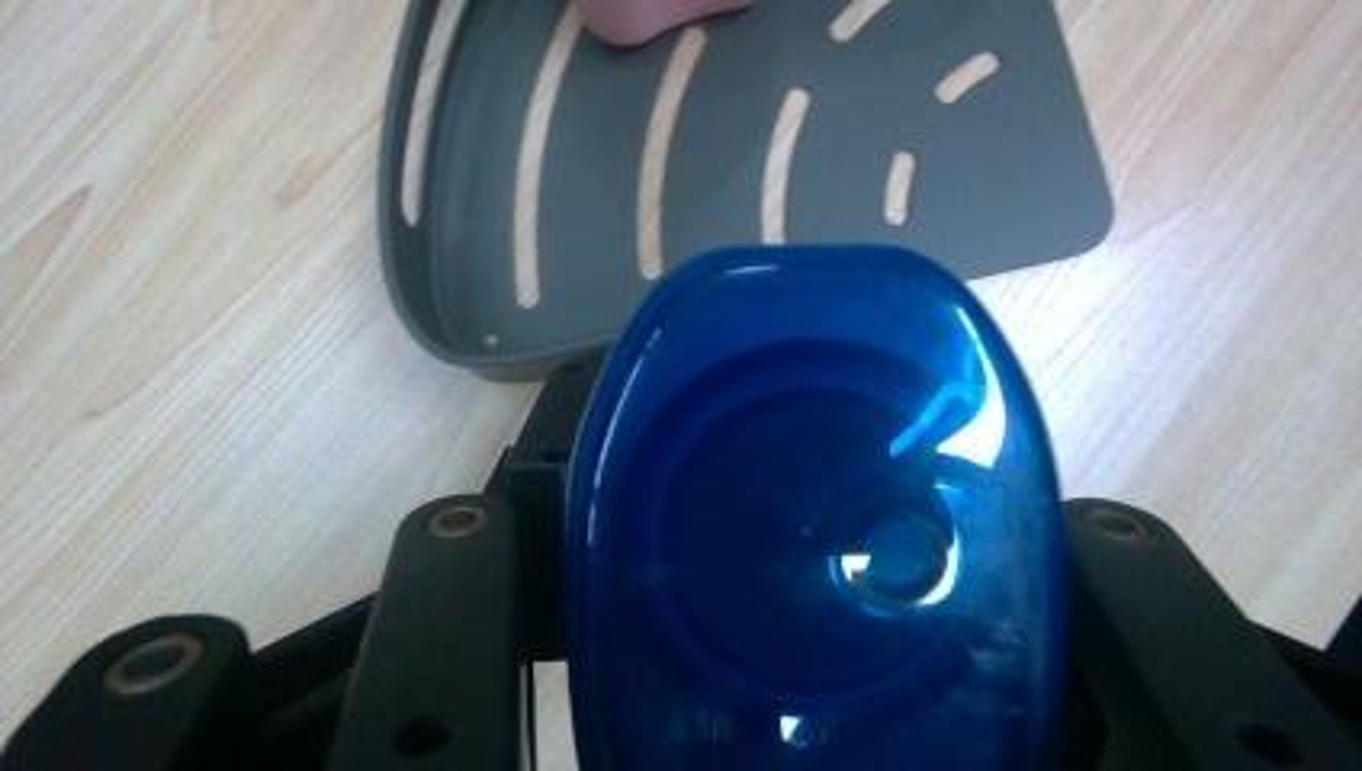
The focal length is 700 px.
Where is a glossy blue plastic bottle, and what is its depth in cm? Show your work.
Pixel: (814, 528)
Edges: (570, 509), (1058, 509)
Size in pixels = 1058 - 570 = 488 px
Actual size ≈ 4.8 cm
Distance = focal length * actual size / size in pixels = 700 * 4.8 / 488 = 6.9 cm
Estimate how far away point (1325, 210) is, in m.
0.227
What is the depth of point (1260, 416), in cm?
22.1
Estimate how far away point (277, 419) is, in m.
0.220
